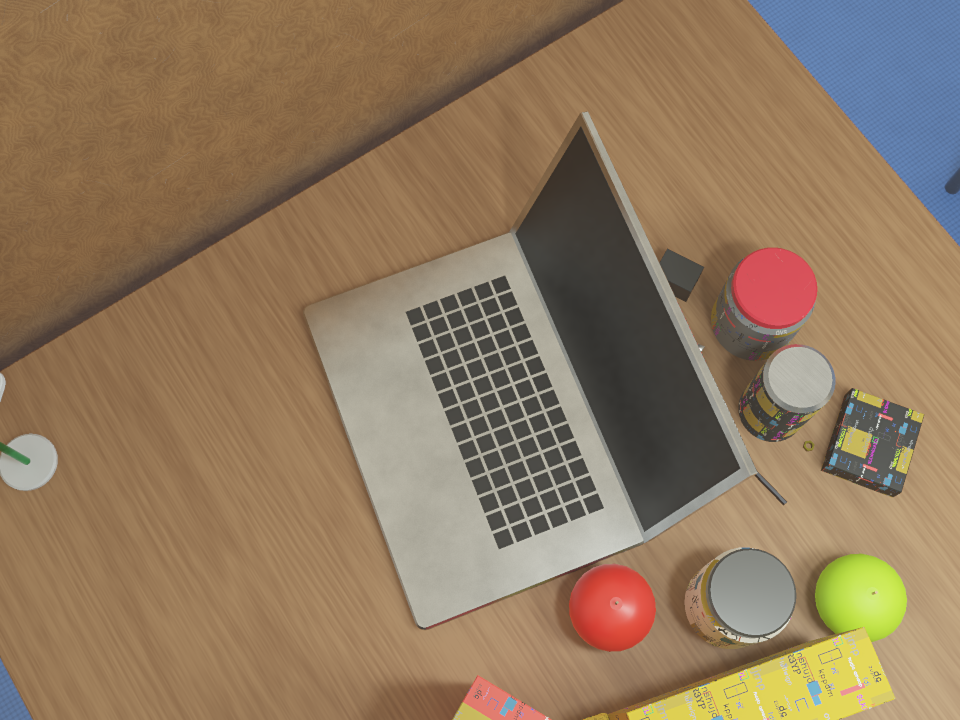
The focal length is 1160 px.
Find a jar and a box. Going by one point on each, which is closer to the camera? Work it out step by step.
Jar: pixel (740, 598), depth: about 100.7 cm
Box: pixel (872, 442), depth: about 113.7 cm
Depths: 100.7 < 113.7
Closer to the camera: jar
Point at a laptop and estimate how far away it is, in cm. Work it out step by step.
Pixel: (527, 397)
Edges: (448, 254), (593, 563)
Size in the image = sqrt((593 - 448)^2 + (563 - 254)^2) = 341 px
Real size: about 35.2 cm
Distance from the camera = focal length * real size / size in the image = 1160 * 35.2 / 341 = 119.7 cm
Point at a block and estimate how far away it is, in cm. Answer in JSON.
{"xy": [680, 273], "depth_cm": 119.0}
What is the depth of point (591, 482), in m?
1.143
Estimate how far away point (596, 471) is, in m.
1.148
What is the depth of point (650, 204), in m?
1.246
